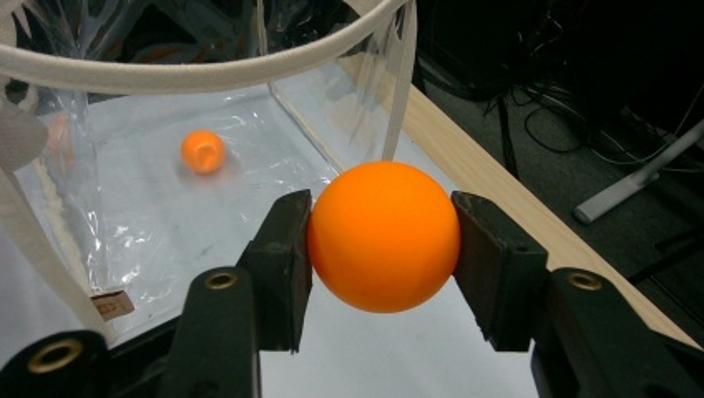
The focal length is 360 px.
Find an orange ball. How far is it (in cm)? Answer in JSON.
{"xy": [201, 146], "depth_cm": 32.9}
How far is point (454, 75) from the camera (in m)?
1.612
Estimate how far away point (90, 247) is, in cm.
29.2
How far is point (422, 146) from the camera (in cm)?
45.3
